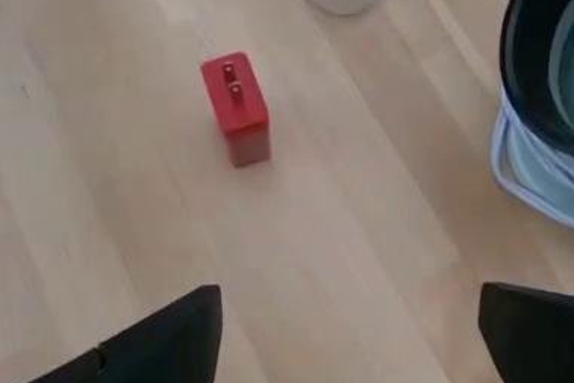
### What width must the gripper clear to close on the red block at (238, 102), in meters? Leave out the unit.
0.028

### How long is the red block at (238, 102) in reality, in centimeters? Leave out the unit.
6.6

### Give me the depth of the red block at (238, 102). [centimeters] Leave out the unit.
27.2

